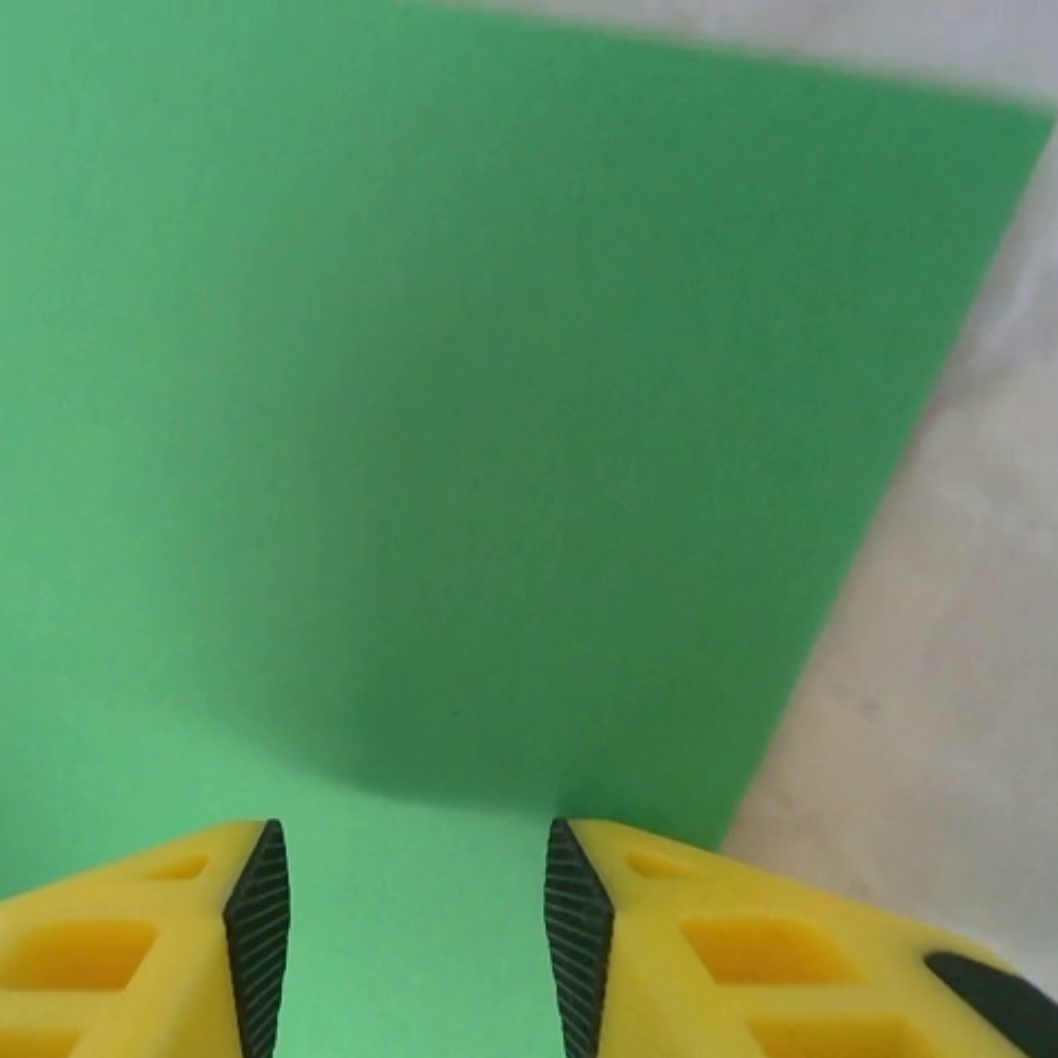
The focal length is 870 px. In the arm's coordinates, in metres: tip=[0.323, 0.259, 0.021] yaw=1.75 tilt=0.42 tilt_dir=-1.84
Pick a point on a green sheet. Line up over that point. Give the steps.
Green sheet: at (464, 367)
Where the gripper would land: (447, 813)
Error right in the picture ≈ 0.003 m
Error up in the picture ≈ 0.051 m
Picture right, in the arm's axes = (cos(yaw), sin(yaw)) = (cos(1.75), sin(1.75)) = (-0.178, 0.984)
Picture up, in the arm's axes = (-sin(yaw), cos(yaw)) = (-0.984, -0.178)
Move = error right · picture right + error up · picture up = 0.003 · (-0.178, 0.984) + 0.051 · (-0.984, -0.178) = (-0.051, -0.006) m
New position = tip + move = (0.323, 0.259) + (-0.051, -0.006) = (0.272, 0.253) m
Distance to move = √((-0.051)² + (-0.006)²) = 0.051 m
Lined up before the move (within 0.02 m)? 0.051 ≥ 0.02, so no
